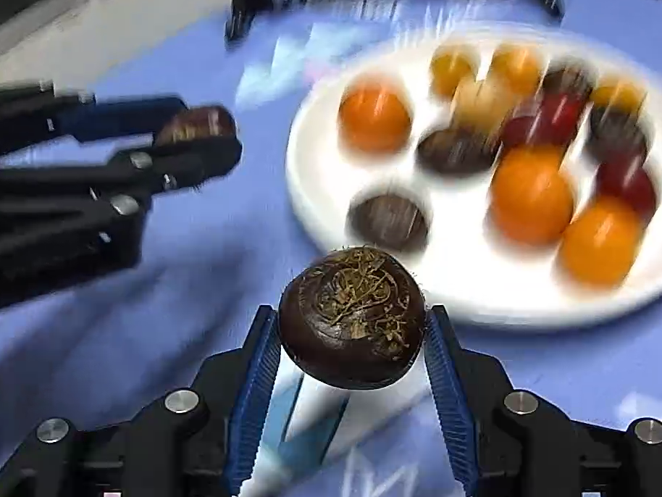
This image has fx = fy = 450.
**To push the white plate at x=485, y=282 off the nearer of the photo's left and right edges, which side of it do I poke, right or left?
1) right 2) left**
2) left

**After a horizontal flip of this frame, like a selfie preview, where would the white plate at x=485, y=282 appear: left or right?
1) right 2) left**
2) left

